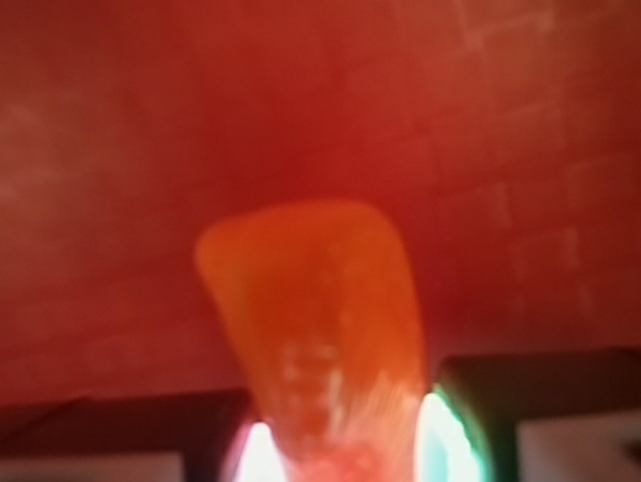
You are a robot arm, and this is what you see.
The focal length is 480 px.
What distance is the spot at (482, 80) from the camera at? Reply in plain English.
It's roughly 6.3 cm from the lens.
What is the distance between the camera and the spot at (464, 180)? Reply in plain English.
Roughly 6.6 cm.
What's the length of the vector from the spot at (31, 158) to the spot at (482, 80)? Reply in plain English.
Close to 6.6 cm.
